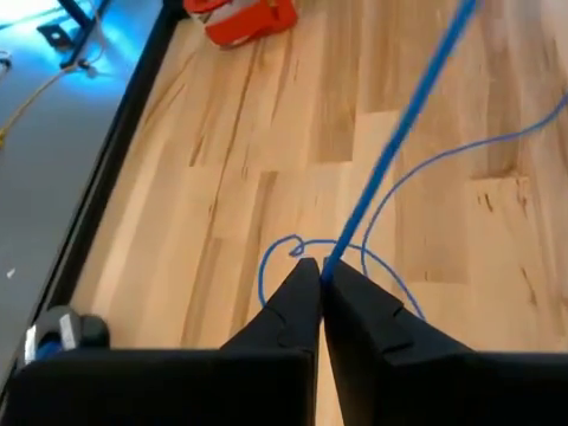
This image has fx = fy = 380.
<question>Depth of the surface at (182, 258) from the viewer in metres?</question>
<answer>approx. 0.357 m</answer>
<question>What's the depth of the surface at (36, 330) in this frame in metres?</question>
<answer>approx. 0.330 m</answer>
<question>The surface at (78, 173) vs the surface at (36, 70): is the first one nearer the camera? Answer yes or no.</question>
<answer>yes</answer>
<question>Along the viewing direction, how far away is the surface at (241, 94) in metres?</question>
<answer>approx. 0.439 m</answer>
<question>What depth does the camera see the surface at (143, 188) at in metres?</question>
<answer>approx. 0.420 m</answer>
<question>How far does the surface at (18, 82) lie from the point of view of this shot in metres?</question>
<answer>approx. 2.668 m</answer>
